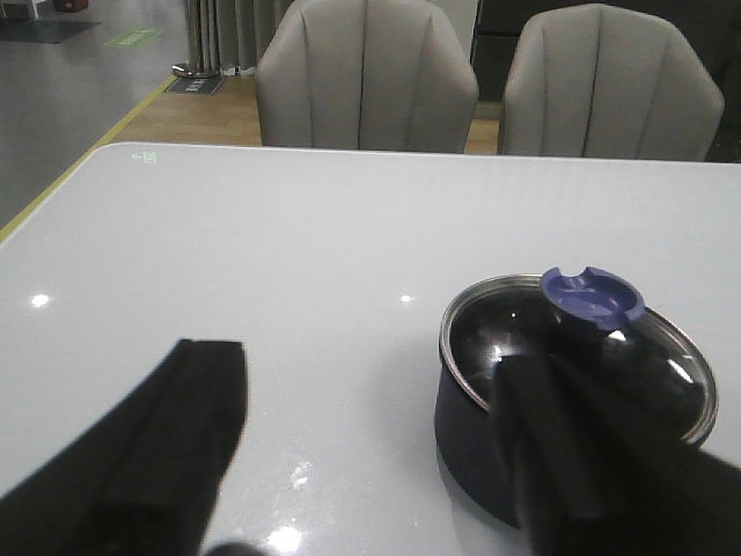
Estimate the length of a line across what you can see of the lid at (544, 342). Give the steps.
True span ≈ 17.5 cm
Edge pixels: (441, 326), (710, 370)
Span in pixels = √((710 - 441)² + (370 - 326)²) = 273 px
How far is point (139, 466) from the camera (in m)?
0.075
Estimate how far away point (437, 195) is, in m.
0.775
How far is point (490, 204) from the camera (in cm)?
76.1
